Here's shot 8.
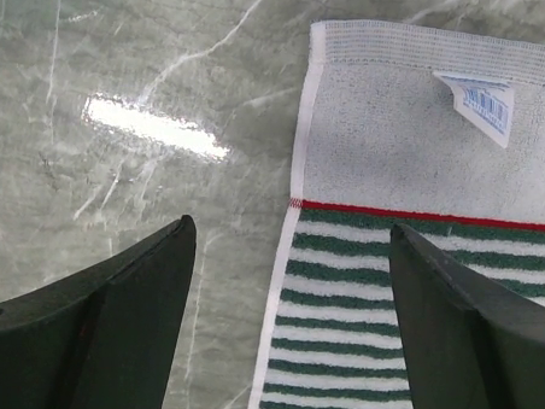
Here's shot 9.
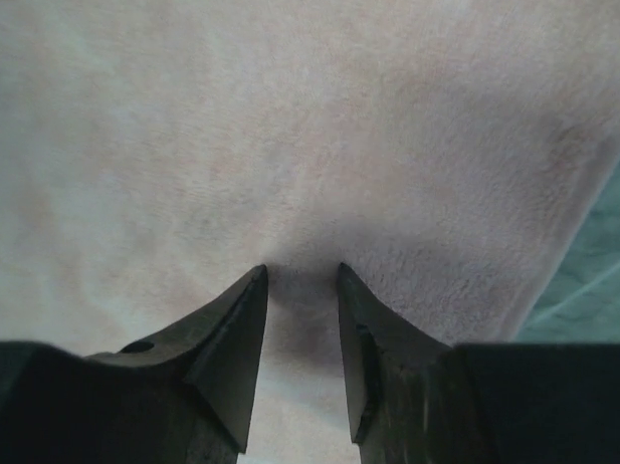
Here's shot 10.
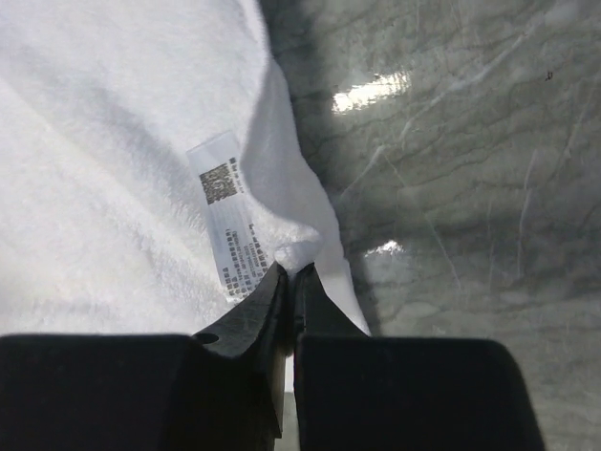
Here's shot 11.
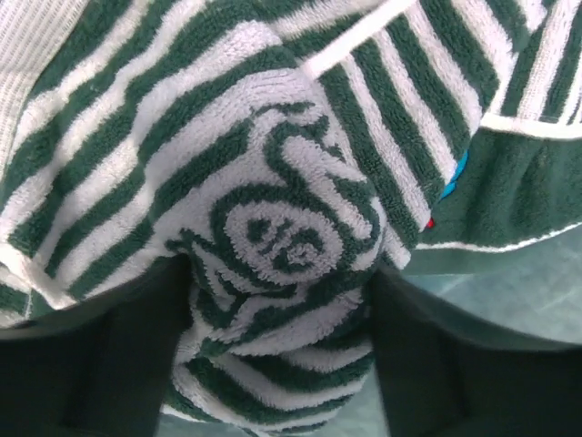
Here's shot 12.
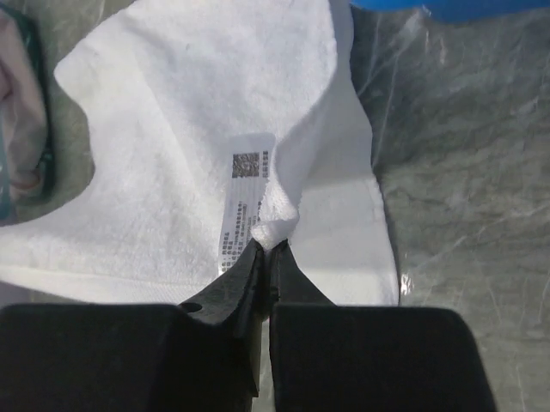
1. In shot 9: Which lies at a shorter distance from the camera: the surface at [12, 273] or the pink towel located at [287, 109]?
pink towel located at [287, 109]
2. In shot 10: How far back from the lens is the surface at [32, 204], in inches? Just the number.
11.1
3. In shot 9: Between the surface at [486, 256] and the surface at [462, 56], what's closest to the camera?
surface at [462, 56]
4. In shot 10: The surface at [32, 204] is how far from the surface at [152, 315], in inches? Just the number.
5.1
